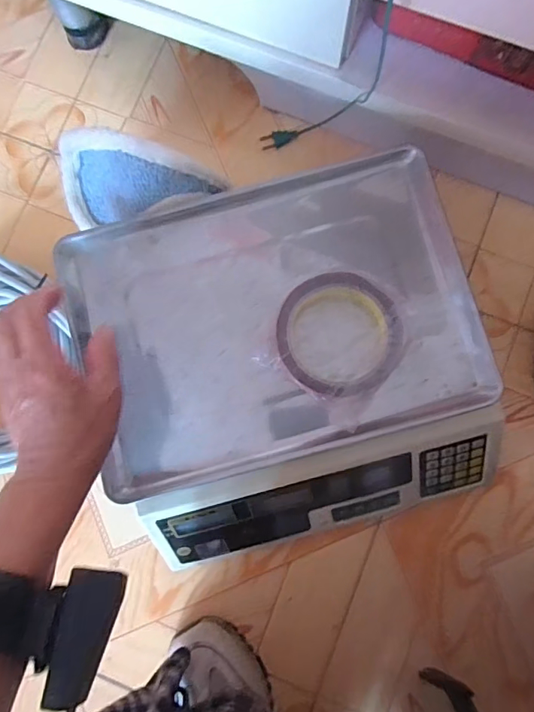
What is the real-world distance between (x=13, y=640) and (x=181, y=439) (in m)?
0.175

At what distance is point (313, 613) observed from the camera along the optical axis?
491 mm

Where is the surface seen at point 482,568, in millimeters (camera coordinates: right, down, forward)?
(224, 220, 488)

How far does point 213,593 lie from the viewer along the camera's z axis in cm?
48.8

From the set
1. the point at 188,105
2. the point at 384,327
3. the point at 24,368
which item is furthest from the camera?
the point at 188,105

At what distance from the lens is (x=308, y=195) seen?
1.373 feet

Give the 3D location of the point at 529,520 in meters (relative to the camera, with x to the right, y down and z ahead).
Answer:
(0.275, 0.172, 0.493)

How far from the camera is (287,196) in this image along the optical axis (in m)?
0.418

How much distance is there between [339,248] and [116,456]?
26.0 centimetres

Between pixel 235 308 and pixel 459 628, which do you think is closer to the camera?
pixel 235 308

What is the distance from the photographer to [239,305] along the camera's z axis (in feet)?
1.346

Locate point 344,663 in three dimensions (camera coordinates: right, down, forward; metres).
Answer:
(0.079, 0.314, 0.482)

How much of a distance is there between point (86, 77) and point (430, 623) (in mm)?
719

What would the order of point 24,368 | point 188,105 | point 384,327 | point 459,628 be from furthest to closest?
point 188,105 > point 459,628 > point 384,327 > point 24,368

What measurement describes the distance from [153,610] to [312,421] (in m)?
0.277

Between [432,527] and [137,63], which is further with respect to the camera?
[137,63]

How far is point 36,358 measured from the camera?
0.299 m

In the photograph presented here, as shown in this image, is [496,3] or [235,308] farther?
[235,308]

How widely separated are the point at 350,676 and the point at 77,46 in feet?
2.498

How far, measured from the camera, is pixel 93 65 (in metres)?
0.562

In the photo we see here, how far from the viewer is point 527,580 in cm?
48.7

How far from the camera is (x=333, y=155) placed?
1.754 feet

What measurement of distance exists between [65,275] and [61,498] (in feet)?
0.636
